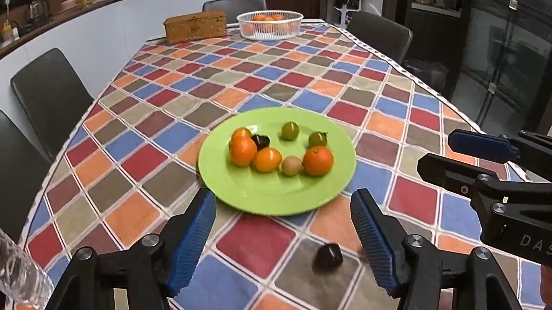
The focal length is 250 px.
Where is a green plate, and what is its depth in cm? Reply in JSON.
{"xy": [249, 190], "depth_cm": 29.9}
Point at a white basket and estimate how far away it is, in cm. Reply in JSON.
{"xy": [257, 30], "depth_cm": 84.6}
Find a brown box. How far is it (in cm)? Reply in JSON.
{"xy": [202, 25], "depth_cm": 87.6}
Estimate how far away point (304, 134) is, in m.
0.393
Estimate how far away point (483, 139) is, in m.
0.137
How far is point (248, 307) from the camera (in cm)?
18.6
